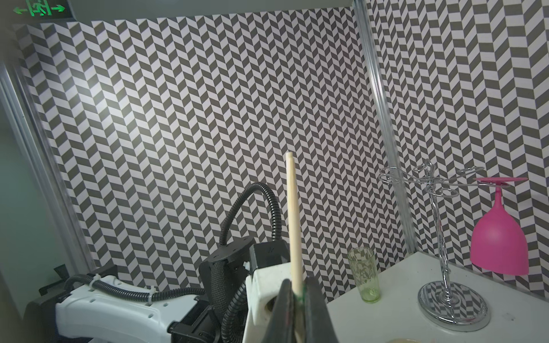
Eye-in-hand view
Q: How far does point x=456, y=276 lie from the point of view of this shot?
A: Around 57.0 centimeters.
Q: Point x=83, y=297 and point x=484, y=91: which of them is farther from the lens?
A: Point x=484, y=91.
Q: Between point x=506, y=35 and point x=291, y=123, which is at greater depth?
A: Point x=291, y=123.
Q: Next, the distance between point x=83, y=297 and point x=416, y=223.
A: Around 89.4 centimeters.
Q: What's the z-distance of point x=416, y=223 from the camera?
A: Around 72.2 centimeters.
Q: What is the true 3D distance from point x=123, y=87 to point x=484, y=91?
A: Around 89.9 centimeters.
